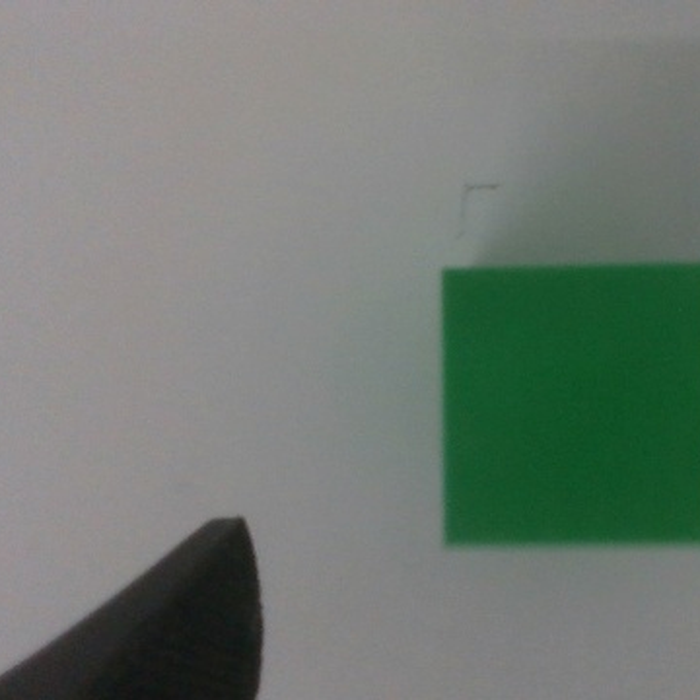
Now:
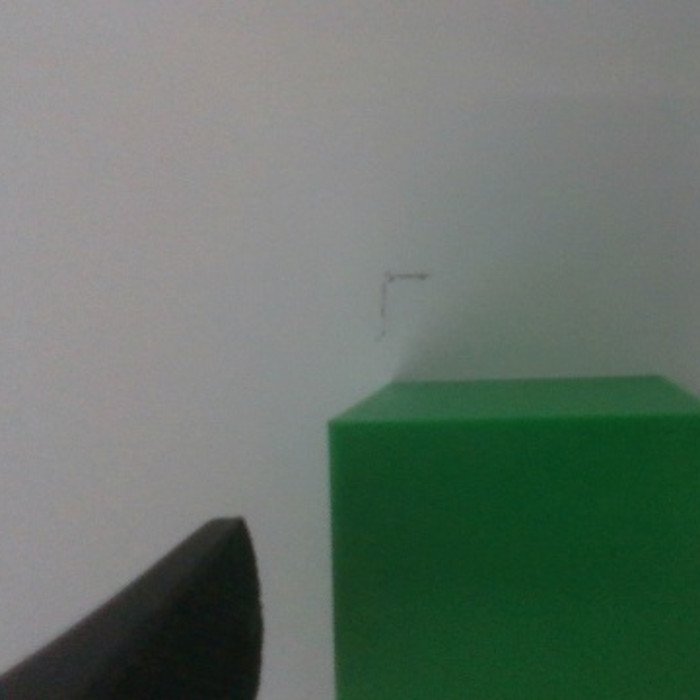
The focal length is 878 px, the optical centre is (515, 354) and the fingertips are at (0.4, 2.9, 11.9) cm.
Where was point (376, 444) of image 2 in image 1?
[477, 287]
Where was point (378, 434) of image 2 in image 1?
[479, 280]
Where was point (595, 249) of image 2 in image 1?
[630, 168]
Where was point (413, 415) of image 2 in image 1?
[502, 267]
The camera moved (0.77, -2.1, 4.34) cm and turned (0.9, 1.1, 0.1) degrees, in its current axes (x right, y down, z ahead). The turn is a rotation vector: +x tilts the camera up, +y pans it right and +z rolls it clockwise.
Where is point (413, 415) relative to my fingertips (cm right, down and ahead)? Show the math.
Same point in image 1: (502, 267)
Lens distortion: small
With the camera's turn undone = (502, 267) rotated by (-0.9, -1.1, -0.1) degrees = (485, 281)
Shift in y = 281 - 415 = -134 px
Pixels from centre = 281 - 354 = -73 px
Depth = (focal length * move down - pixels from centre * move ahead) / shift = (878 * (-2.1) - (-73) * 4.34) / (-134) = (-1843.8 - (-316.82)) / (-134) = -1526.98 / (-134) = 11.4 cm
Right of the camera = (x - centre x) * depth / focal length = (413 - 515) * 11.4 / 878 = -1.3 cm
Down from the camera = (y - centre y) * depth / focal length = (415 - 354) * 11.4 / 878 = 0.8 cm
Offset = (right, down, depth) - fingertips = (-1.3, 0.8, 11.4) - (0.4, 2.9, 11.9) = (-1.7, -2.1, -0.5) cm
Between the fingers? no
